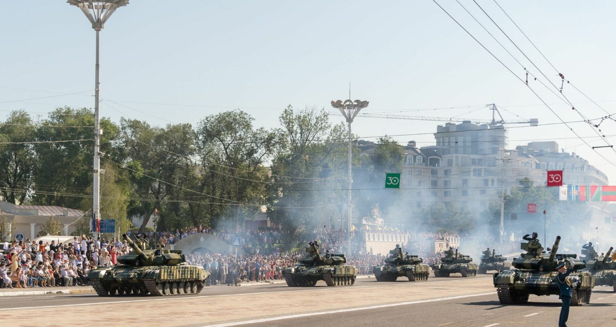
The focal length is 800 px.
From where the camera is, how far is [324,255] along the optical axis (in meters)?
43.3

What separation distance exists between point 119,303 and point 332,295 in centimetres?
954

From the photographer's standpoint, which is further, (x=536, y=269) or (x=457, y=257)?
(x=457, y=257)

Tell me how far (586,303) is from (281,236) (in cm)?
5181

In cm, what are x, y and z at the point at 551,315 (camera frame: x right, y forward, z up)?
(682, 2238, -425)

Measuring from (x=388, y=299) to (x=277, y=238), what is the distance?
48468 mm

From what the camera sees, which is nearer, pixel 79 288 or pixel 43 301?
pixel 43 301

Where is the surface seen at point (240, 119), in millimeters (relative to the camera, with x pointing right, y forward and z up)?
(-6477, 77000, 4220)

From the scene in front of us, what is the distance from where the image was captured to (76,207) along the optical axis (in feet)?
261

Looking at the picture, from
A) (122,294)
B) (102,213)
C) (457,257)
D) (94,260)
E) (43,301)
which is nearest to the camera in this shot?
(43,301)

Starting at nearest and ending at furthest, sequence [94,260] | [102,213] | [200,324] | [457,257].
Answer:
1. [200,324]
2. [94,260]
3. [457,257]
4. [102,213]

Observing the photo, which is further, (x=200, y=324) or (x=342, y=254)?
(x=342, y=254)

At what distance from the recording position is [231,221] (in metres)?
77.2

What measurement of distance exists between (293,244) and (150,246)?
18447mm

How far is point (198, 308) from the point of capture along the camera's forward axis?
23.1 m

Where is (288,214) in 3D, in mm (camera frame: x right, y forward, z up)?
(-1872, 78375, -5051)

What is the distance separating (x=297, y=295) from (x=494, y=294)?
864cm

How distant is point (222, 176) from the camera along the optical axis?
78.4 meters

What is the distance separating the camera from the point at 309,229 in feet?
257

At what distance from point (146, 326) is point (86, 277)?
1651 cm

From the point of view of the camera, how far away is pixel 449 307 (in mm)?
24781

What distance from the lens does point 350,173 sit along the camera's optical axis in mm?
61250

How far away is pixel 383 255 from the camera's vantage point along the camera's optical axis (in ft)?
212
